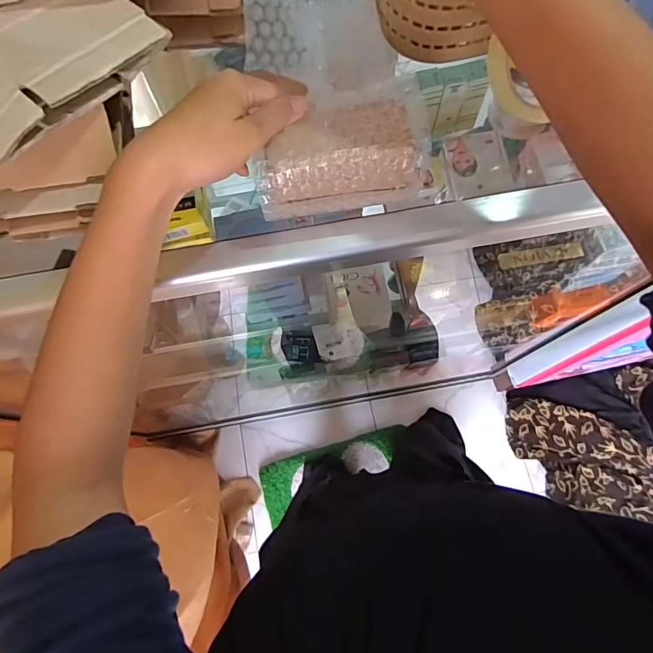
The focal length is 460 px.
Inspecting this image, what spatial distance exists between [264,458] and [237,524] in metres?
0.184

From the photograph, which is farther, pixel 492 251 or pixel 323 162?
pixel 492 251

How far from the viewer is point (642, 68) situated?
21.1 centimetres

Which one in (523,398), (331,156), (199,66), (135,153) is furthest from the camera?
(523,398)

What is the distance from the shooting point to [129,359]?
0.970 feet

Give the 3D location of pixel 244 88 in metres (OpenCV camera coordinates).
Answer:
(-0.053, -0.153, 0.293)

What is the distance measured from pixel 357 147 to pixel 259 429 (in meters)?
1.112

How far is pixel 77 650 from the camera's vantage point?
0.211 metres

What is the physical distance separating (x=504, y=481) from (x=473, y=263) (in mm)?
635

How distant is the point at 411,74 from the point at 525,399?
1.002 m

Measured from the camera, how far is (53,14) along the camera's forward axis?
305 mm

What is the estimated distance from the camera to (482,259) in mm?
1392

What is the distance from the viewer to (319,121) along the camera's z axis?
12.38 inches

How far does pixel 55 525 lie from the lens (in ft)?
0.868

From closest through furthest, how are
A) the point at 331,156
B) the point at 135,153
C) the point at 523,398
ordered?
1. the point at 135,153
2. the point at 331,156
3. the point at 523,398

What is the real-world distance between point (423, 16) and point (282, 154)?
16.4 cm

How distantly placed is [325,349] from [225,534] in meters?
0.687

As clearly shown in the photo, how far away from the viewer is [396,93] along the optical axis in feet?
1.044

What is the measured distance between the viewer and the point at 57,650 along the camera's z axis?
213mm

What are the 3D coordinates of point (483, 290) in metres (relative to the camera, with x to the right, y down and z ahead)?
(0.478, -0.108, 1.383)

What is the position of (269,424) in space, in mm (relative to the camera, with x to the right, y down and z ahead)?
(-166, 285, 1326)

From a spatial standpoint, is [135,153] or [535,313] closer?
[135,153]

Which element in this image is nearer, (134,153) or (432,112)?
(134,153)
